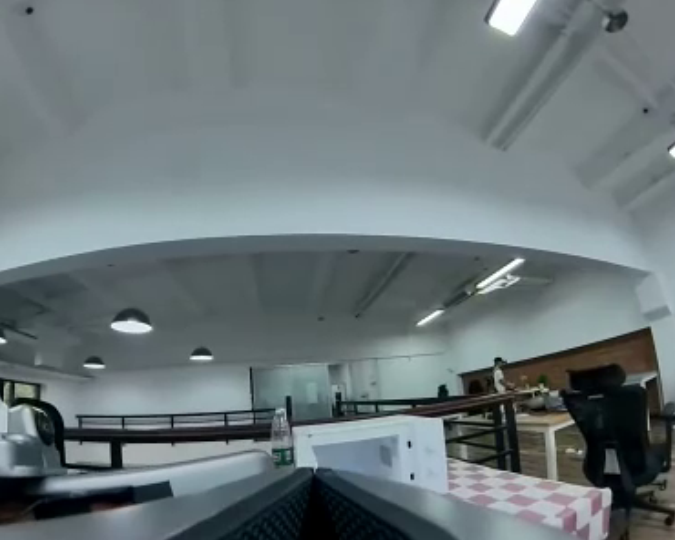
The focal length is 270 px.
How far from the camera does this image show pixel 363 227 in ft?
6.391

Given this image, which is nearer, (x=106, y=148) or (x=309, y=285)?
(x=106, y=148)

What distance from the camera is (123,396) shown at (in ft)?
14.948

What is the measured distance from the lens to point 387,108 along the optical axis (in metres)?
2.575

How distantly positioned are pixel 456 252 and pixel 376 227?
0.759 m

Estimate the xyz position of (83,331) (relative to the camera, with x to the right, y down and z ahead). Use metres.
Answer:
(-5.455, 1.014, 4.477)

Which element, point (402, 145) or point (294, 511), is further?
point (402, 145)

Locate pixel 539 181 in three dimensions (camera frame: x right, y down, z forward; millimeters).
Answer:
(2223, -1078, 2785)

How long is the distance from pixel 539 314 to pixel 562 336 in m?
0.628

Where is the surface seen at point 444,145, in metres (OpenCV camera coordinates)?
(1.010, -1.221, 2.583)

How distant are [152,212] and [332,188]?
127.8cm

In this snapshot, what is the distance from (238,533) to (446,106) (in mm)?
3228

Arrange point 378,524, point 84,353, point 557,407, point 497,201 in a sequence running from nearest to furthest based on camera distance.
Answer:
point 378,524, point 557,407, point 497,201, point 84,353

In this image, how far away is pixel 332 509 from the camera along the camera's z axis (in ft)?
0.243

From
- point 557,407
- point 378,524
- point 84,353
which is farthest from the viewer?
point 84,353

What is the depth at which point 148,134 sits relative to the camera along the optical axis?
196.0cm

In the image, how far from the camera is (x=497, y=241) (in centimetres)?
217.4

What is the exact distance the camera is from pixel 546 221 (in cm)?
250.9

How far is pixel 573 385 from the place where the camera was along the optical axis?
1.259 m

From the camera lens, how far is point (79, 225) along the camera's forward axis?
5.173 ft

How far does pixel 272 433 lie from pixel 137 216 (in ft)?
5.574

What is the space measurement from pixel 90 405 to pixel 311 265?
5.821 m

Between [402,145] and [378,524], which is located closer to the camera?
[378,524]
